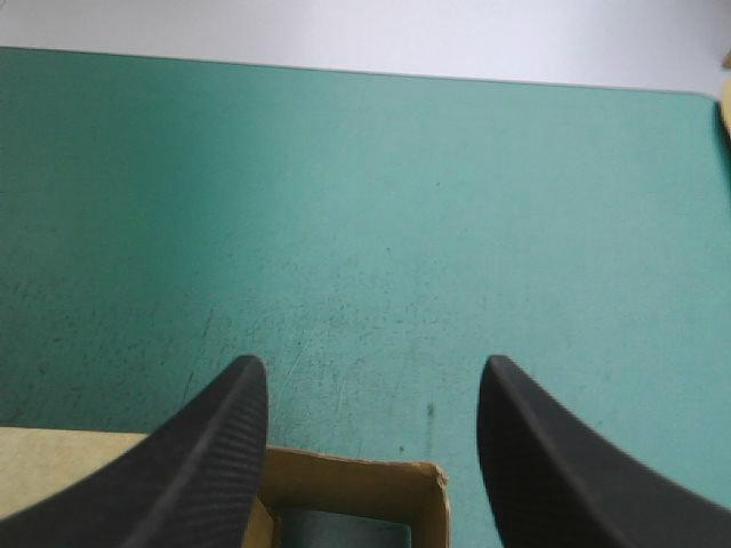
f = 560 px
The depth at the spot at pixel (97, 231) is 51 cm.
Seen from the camera, the spot at pixel (479, 363) lies further off than the spot at pixel (687, 501) by about 40 cm.
The z-distance from the camera to the spot at pixel (675, 348) is 48 cm.
The camera is separated from the spot at pixel (385, 412) by 45 cm.
The camera sees the spot at pixel (327, 210) at a depth of 53 cm.
The camera's distance to the spot at pixel (150, 491) comes out to 7 cm.
